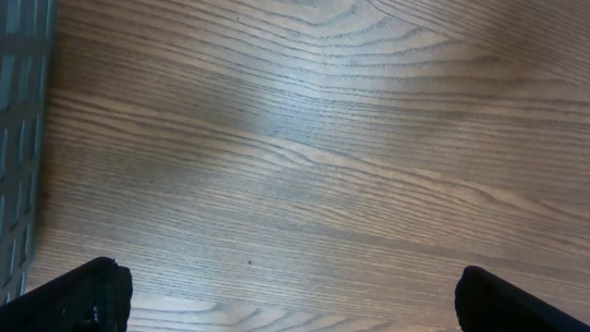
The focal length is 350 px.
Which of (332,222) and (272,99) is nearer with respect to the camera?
(272,99)

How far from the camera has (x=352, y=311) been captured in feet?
1.188

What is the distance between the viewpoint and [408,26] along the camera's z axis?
297mm

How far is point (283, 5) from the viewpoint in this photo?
0.894ft

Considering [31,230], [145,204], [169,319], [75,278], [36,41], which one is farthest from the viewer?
[169,319]

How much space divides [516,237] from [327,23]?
0.301 m

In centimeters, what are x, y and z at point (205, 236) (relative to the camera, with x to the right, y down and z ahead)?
(-7.9, 6.2, 30.9)

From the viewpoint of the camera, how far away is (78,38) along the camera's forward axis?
25.0cm

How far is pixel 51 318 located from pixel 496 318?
0.094 m

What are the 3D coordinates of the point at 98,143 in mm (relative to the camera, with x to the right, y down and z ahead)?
(-153, -18, 272)

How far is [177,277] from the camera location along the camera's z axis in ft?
1.031

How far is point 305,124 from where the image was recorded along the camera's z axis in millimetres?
301

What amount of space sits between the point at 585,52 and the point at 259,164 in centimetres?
33.0

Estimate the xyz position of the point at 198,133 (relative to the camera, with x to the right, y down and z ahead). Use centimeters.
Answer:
(-7.8, -2.7, 28.5)

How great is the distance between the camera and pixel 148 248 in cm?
30.2

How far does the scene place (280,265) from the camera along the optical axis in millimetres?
331

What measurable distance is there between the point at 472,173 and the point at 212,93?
0.846 ft

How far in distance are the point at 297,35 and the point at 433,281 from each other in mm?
282

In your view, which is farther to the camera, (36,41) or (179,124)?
(179,124)

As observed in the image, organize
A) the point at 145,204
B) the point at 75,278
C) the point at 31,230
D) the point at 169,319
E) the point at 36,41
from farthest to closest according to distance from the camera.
the point at 169,319, the point at 145,204, the point at 31,230, the point at 36,41, the point at 75,278

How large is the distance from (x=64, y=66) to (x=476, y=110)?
13.71 inches

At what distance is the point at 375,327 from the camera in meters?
0.373

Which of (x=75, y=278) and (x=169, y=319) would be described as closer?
(x=75, y=278)
